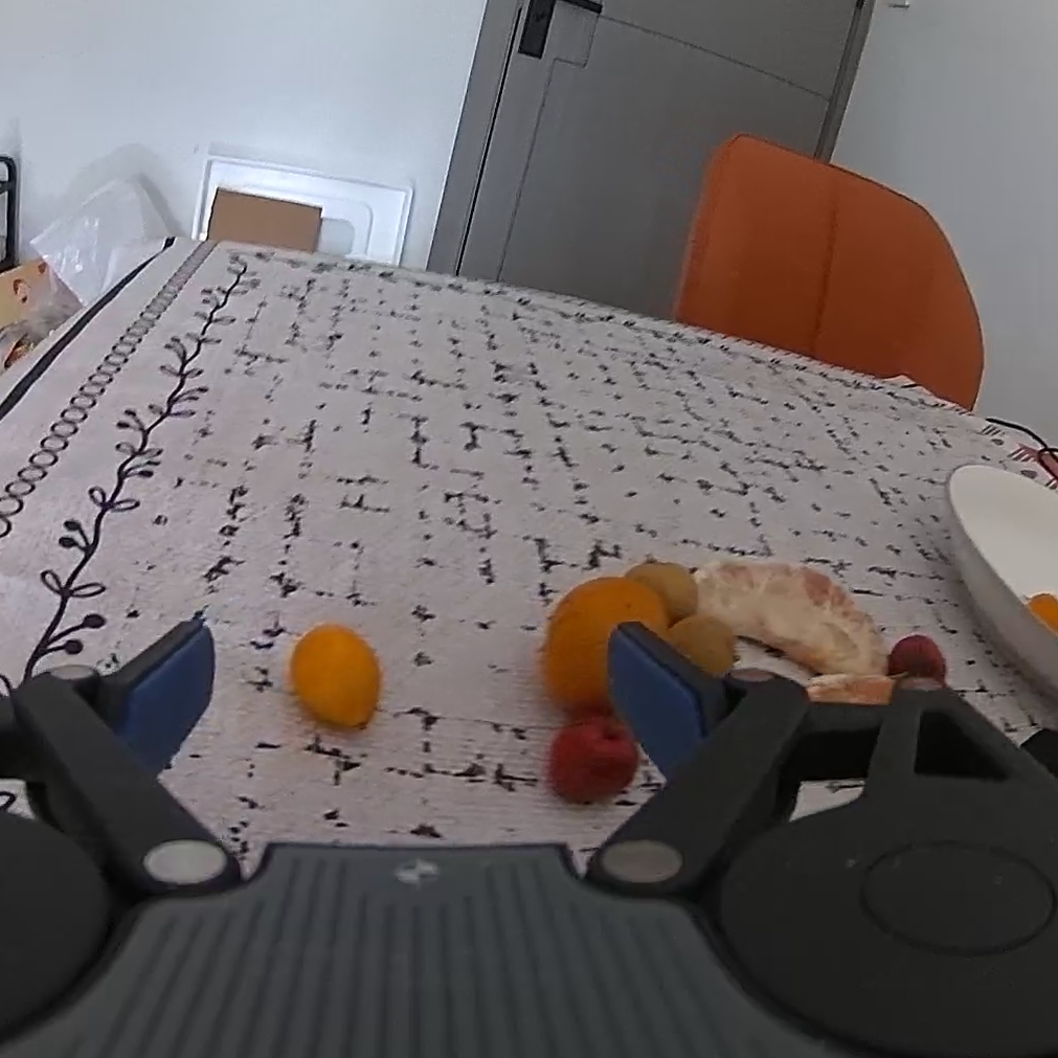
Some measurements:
The small orange fruit at (x=335, y=675) is roughly 0.024 m across.
For the red fruit at (x=591, y=759) versus the tablecloth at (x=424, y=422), the deeper object is the tablecloth.
